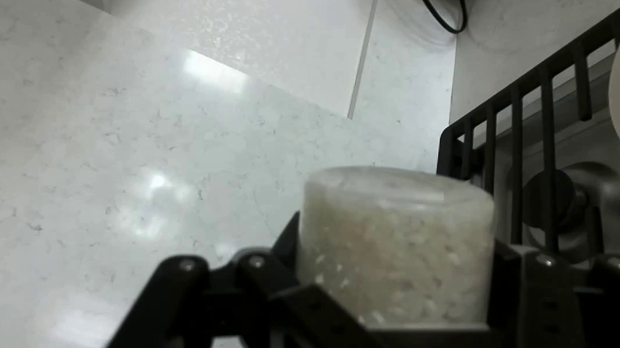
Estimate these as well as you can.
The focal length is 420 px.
Compute the depth of point (110,71) in camera coordinates. Answer in cm.
About 47.3 cm.
i need the depth for point (119,180)
Answer in cm.
About 43.3 cm.
Along the optical axis, what's the offset from point (471,315) to point (185,17)? Answer in cm.
About 43.6 cm.
Report the depth value at point (558,150). Answer in cm.
About 44.5 cm.
From where this photo was taken, how far away is point (216,51)? Answer in cm.
About 55.9 cm.
Compute the depth of point (607,62) in camera coordinates. Answer in cm.
About 36.8 cm.
